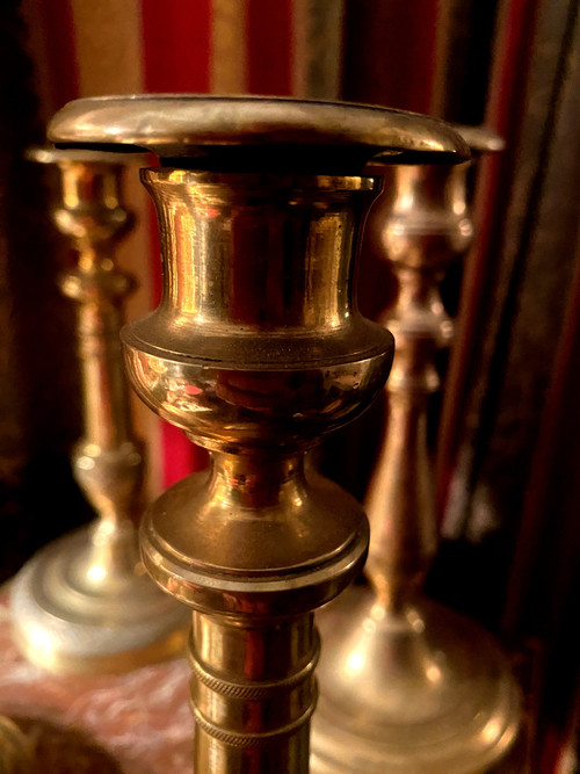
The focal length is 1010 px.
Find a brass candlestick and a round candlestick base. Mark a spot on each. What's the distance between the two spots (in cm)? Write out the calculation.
Brass candlestick: pixel (108, 461), depth ≈ 47.3 cm
Round candlestick base: pixel (92, 612), depth ≈ 47.3 cm
Offset in the image plane ≈ 7.1 cm
Depth offset = 47.3 - 47.3 = 0.0 cm
Distance = √(offset in the image plane² + depth offset²) = √(7.1² + 0.0²) = 7.1 cm
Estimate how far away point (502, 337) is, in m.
0.497
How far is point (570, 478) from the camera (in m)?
0.481
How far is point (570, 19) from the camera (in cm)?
44.0
